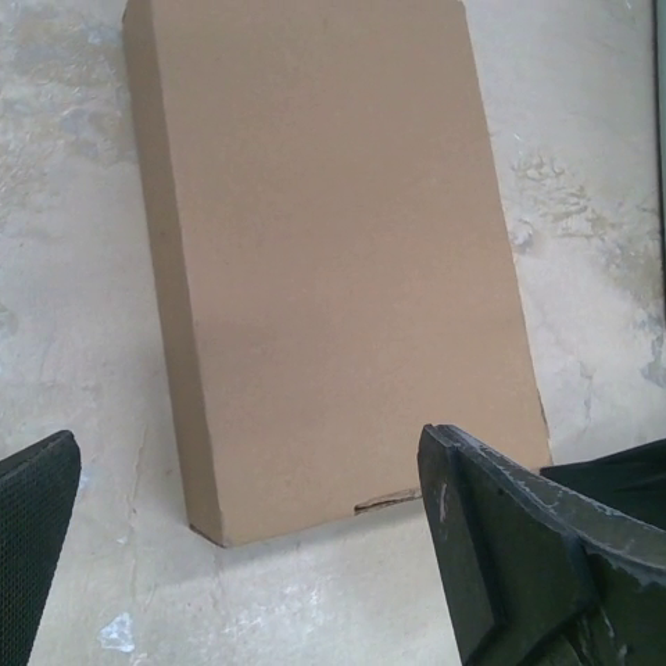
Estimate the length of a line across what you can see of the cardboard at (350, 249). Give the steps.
Physical span: about 18.5 cm
Endpoints: (156, 276), (505, 228)
Span in the image = sqrt((505 - 156)^2 + (276 - 228)^2) = 352 px
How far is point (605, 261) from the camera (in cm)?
44.7
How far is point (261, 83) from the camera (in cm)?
27.1
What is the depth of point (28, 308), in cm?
27.5
